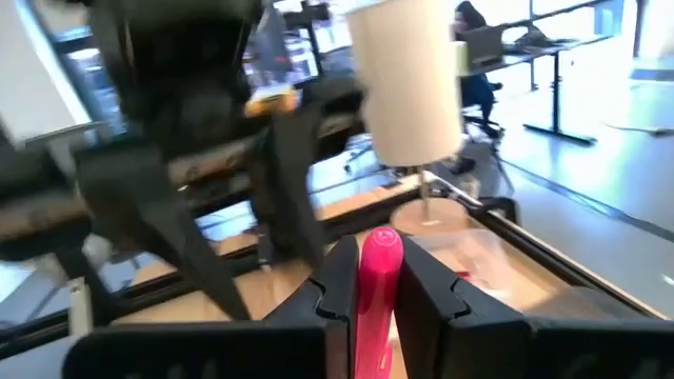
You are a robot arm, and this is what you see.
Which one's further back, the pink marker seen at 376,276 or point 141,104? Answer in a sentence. For the pink marker seen at 376,276 versus point 141,104, the deeper object is point 141,104.
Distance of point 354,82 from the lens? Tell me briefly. The camera depth at point 354,82 is 18 centimeters.
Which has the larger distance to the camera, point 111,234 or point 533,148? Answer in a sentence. Seen from the camera, of point 111,234 and point 533,148 the further one is point 533,148.
